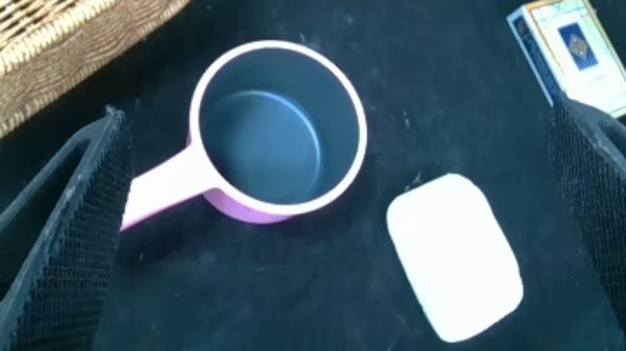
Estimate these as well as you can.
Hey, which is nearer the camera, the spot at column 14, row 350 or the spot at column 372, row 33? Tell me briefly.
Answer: The spot at column 14, row 350 sits closer.
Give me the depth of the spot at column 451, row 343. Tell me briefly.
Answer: Approximately 32.5 cm.
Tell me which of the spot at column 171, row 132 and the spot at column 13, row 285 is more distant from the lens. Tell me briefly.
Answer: The spot at column 171, row 132, it's more distant.
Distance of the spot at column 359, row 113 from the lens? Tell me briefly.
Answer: The depth is 28.4 cm.
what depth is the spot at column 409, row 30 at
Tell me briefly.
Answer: Around 36.7 cm.
